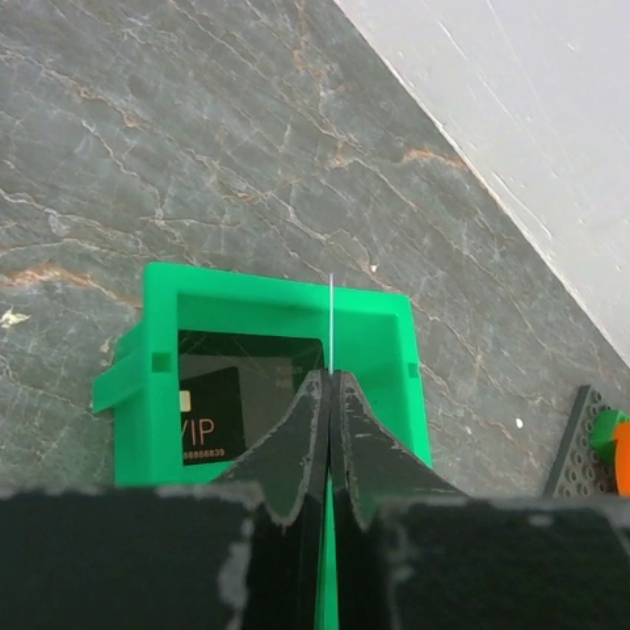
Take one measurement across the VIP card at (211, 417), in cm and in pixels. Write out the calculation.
True size ≈ 3.7 cm
Opposite edges: (207, 373), (216, 461)
Size in pixels = sqrt((216 - 207)^2 + (461 - 373)^2) = 88 px
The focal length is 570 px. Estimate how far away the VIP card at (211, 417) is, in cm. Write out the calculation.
Distance = focal length * true size / size in pixels = 570 * 3.7 / 88 = 24.0 cm
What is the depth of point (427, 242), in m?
0.399
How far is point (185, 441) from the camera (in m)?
0.227
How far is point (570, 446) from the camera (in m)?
0.421
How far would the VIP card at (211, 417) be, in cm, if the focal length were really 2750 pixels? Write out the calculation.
Distance = focal length * true size / size in pixels = 2750 * 3.7 / 88 = 115.6 cm
